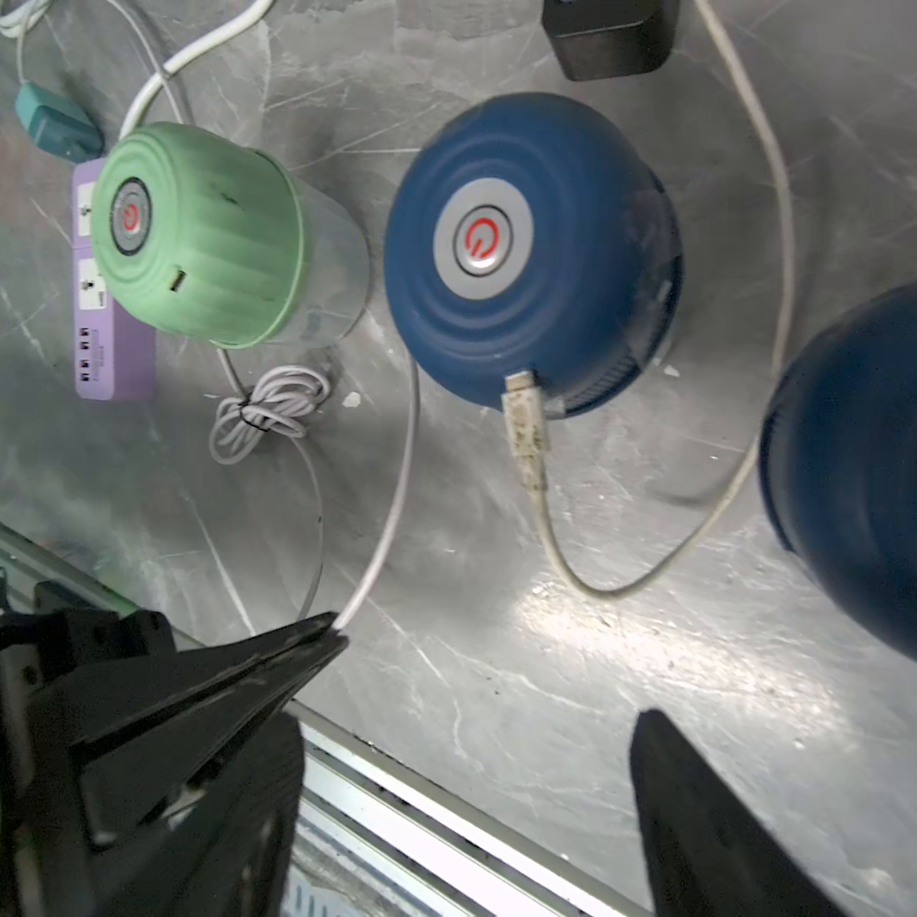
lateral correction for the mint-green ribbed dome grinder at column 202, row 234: Left.
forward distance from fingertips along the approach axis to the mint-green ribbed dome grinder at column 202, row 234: 15.6 cm.
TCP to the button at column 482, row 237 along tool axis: 8.4 cm.
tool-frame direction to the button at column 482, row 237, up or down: Up.
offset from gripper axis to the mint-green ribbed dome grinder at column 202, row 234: 10.3 cm to the left and 6.7 cm up.
